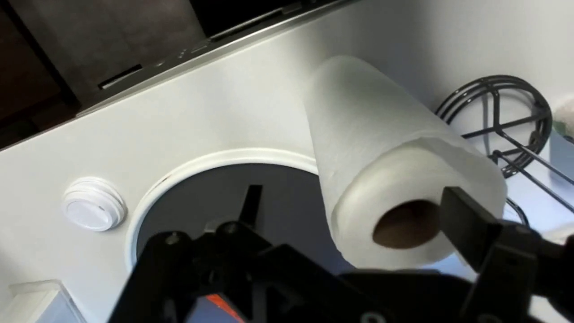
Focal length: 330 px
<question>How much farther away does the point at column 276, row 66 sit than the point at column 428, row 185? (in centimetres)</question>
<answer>24.3 centimeters</answer>
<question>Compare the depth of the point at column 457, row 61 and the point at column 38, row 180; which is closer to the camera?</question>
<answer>the point at column 457, row 61</answer>
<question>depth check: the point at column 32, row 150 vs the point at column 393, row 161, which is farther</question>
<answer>the point at column 32, row 150</answer>
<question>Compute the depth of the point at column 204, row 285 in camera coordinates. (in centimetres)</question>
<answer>11.5 centimeters</answer>
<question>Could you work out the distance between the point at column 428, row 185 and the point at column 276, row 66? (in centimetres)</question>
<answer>29.6 centimeters</answer>
